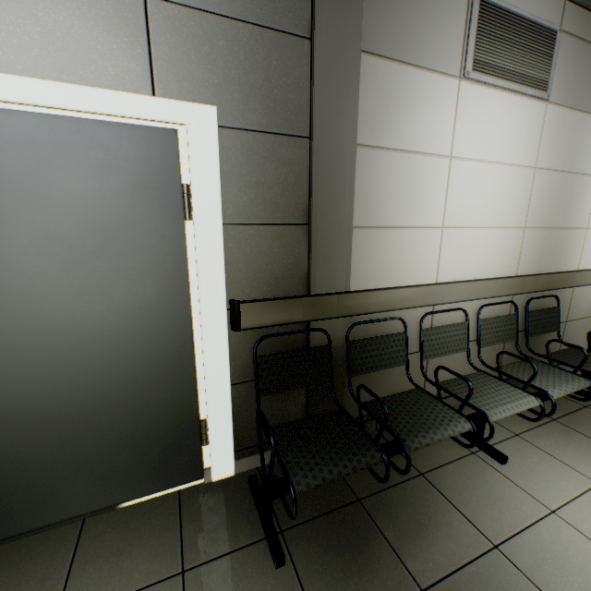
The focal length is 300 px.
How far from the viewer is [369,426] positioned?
7.80 ft

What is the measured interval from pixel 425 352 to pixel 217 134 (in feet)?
6.80

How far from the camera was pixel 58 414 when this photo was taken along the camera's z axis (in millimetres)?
1499

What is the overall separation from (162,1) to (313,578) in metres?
2.74

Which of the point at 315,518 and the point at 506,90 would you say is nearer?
the point at 315,518

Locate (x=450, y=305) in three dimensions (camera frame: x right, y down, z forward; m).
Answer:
(1.29, 0.08, 2.47)

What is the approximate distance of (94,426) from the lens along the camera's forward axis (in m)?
1.58

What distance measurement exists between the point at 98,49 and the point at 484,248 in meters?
2.81

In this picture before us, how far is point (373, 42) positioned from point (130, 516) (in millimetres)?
3084

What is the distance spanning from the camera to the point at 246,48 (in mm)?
1492

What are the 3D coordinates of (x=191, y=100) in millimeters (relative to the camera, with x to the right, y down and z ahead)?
(-509, -957, 1448)

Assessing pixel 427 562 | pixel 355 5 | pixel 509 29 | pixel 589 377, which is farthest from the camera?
pixel 589 377

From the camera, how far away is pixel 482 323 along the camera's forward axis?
2.57m

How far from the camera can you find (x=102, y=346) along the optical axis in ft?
4.96

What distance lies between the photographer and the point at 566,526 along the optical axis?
164 cm

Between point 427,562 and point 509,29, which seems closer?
point 427,562

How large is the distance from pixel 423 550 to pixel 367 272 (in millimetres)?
1578

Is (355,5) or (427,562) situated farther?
(355,5)

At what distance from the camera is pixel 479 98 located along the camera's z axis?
84.0 inches

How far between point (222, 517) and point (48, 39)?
2.43m

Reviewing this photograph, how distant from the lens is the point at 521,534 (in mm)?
1598

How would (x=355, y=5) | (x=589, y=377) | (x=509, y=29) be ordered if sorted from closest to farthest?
(x=355, y=5) < (x=509, y=29) < (x=589, y=377)

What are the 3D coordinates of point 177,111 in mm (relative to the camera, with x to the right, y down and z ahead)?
(-563, -882, 1414)
